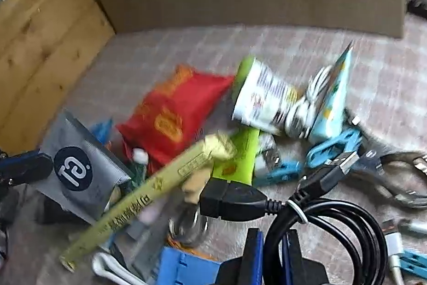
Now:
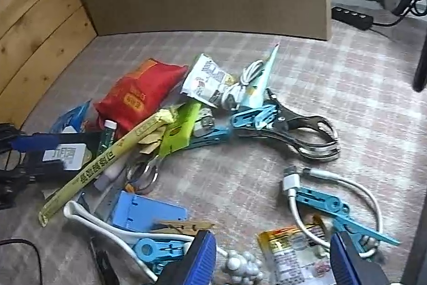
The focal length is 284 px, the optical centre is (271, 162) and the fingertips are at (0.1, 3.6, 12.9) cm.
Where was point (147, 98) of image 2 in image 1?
[185, 122]
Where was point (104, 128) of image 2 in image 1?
[133, 161]
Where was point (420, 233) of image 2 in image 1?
out of view
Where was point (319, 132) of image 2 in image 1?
[415, 171]
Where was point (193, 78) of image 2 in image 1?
[247, 95]
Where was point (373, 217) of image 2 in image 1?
out of view
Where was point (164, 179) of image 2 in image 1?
[218, 229]
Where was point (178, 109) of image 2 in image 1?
[231, 139]
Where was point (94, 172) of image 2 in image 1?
[126, 218]
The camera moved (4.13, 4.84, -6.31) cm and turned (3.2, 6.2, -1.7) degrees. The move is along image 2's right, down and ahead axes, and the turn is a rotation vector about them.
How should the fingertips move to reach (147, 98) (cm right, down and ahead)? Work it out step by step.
Same point in image 1: (185, 122)
Lens distortion: too large to triangulate
Depth ≈ 29.9 cm
Right of the camera ≈ -14.3 cm
Down from the camera ≈ -7.3 cm
Offset = (right, down, depth) − fingertips = (-14.3, -7.3, 29.9) − (0.1, 3.6, 12.9) = (-14.4, -10.9, 17.0) cm
Is that point where the fingertips would close? no
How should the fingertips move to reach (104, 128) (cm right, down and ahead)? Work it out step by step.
Same point in image 1: (133, 161)
Lens distortion: too large to triangulate
Depth ≈ 28.9 cm
Right of the camera ≈ -19.5 cm
Down from the camera ≈ -4.0 cm
Offset = (right, down, depth) − fingertips = (-19.5, -4.0, 28.9) − (0.1, 3.6, 12.9) = (-19.6, -7.6, 16.0) cm
Is that point where the fingertips would close? no
